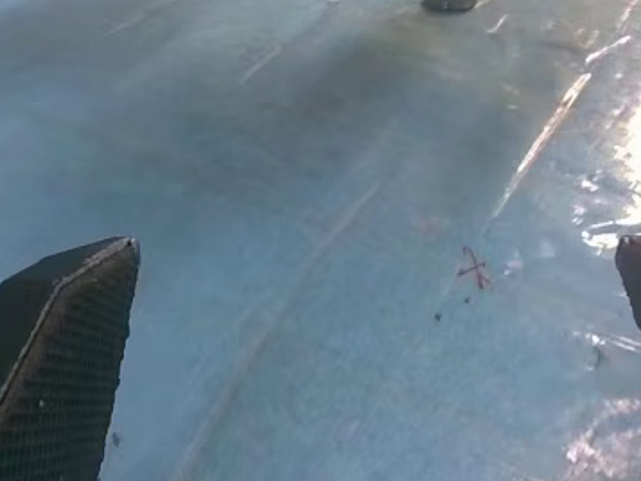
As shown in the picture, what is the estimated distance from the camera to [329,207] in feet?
0.609

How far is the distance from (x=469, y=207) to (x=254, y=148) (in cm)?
6.6

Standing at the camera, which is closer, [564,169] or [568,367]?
[568,367]

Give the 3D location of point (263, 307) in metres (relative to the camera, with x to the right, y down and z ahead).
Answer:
(-0.013, 0.015, 0.161)

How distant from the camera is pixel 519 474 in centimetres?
12.8

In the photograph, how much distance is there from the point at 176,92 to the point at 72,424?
172mm

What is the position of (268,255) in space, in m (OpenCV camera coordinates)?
(-0.013, 0.004, 0.173)

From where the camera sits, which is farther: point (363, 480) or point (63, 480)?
point (363, 480)

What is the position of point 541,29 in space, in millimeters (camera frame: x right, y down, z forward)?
(81, -77, 255)

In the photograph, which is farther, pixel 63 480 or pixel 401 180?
pixel 401 180

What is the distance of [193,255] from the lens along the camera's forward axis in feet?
0.574

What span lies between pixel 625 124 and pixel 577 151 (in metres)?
0.022

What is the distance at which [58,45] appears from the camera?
268 millimetres

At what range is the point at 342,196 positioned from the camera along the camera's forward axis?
189 millimetres

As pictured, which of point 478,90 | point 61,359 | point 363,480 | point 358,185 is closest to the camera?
point 61,359

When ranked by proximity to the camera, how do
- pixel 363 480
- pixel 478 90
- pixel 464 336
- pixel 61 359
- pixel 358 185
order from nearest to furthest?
pixel 61 359 < pixel 363 480 < pixel 464 336 < pixel 358 185 < pixel 478 90

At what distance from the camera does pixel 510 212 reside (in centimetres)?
18.0

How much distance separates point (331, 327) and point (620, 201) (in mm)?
84

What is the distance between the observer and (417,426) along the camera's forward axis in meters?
0.136

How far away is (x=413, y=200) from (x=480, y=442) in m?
0.071

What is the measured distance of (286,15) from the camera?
0.905 ft

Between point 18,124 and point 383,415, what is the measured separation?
159 millimetres

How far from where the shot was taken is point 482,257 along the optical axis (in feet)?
0.553
